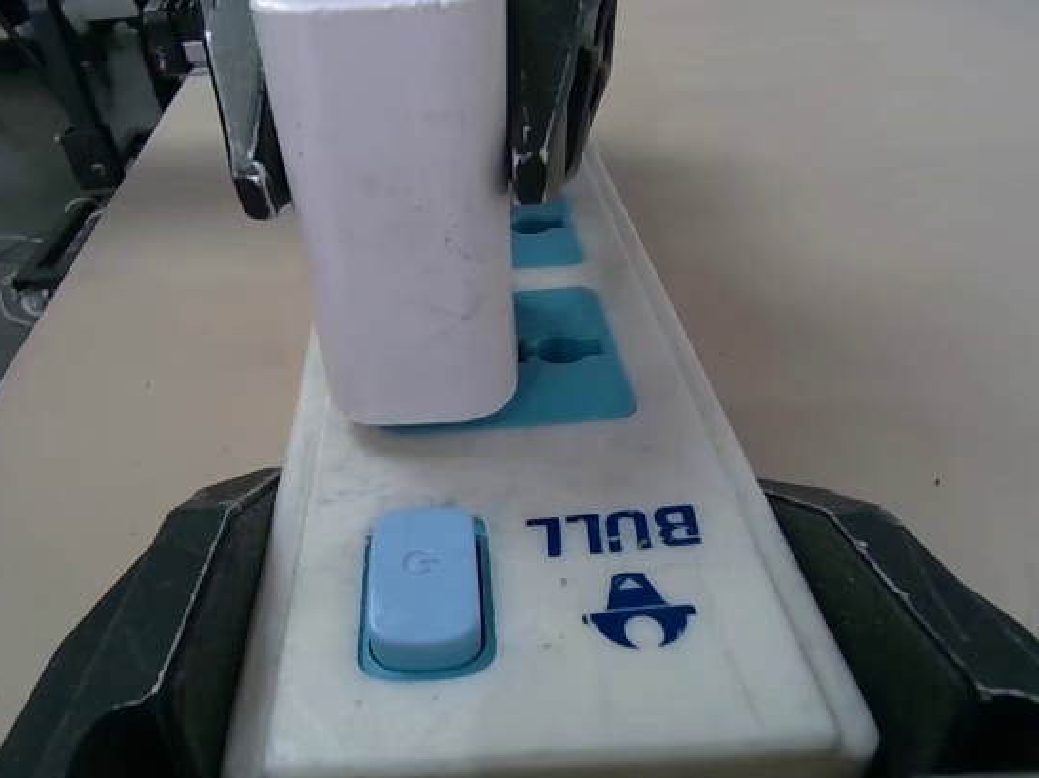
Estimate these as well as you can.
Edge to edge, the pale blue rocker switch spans 1.1 cm.
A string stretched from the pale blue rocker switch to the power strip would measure 1.3 cm.
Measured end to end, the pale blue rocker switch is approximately 1.7 cm.
